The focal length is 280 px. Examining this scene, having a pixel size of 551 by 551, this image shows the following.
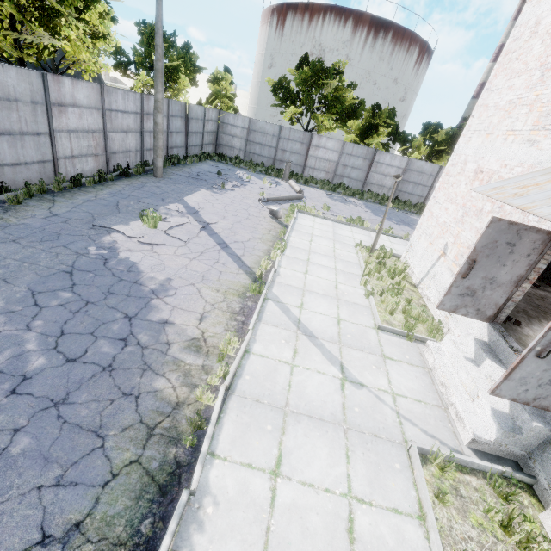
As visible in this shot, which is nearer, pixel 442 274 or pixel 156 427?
pixel 156 427

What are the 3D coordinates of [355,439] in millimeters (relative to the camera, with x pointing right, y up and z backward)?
(1274, -2595, -4359)

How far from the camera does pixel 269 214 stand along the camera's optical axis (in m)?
13.6

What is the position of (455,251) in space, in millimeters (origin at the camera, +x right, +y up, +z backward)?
(5304, 700, -8141)

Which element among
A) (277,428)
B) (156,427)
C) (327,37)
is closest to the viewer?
(156,427)

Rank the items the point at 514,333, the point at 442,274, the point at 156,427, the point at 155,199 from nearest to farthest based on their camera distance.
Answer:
the point at 156,427
the point at 514,333
the point at 442,274
the point at 155,199

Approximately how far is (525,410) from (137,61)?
3117cm

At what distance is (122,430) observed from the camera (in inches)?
148

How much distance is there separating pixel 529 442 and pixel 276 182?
1973cm

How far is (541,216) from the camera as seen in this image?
11.6 ft

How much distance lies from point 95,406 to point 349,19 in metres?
92.6

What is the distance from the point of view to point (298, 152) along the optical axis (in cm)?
2538

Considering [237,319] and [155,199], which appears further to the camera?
[155,199]

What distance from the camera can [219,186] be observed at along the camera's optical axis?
639 inches

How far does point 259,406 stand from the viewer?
4488 mm

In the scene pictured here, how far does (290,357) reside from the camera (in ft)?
18.3

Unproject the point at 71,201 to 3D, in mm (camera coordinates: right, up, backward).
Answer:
(-7283, 2622, -9812)

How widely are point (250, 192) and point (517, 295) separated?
45.3 feet

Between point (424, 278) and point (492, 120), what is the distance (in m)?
5.03

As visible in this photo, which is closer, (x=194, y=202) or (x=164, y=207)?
(x=164, y=207)

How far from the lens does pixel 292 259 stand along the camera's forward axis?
9.65 meters

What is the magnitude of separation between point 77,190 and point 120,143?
4.48m

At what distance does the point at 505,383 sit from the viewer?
4.00 m
